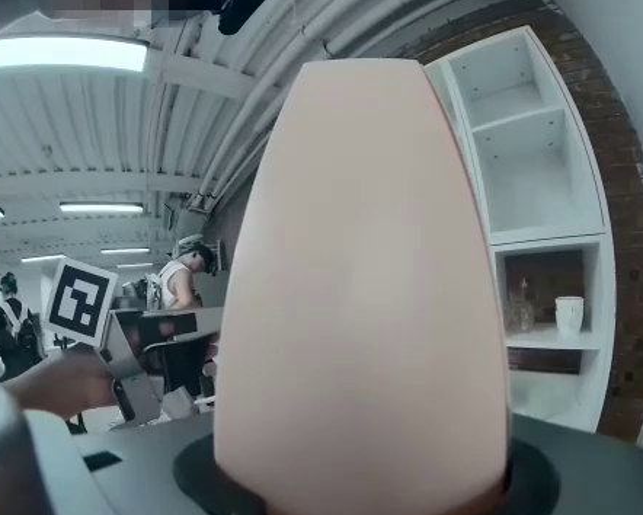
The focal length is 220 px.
1. depth from camera for the point at (189,150)
I need it in centimeters. Round it. Reply in plain English.
The camera is 249 cm from the point at (189,150).
2. farther from camera: the point at (489,153) or the point at (255,104)? Reply in plain English.
The point at (255,104) sits farther back.
3. Give me the depth of the point at (172,191). I need it in centimeters. Round it. Reply in plain English.
I'd estimate 297 cm.
4. Distance of the point at (195,162) from the lens (centimeters)? Round it. Reply in plain English.
Maybe 275 cm.
5. Q: distance between the point at (538,152) and the point at (541,345) (centimeters)? Round it. Reply in plain English.
It's about 60 cm.
6. Please tell me whether the point at (541,345) or the point at (538,152) is farther from the camera. Reply in plain English.
Farther: the point at (538,152)
7. Distance from the point at (195,162) to the point at (172,191) (centimeters)? Round it. Reply in plain English.
Around 60 cm.
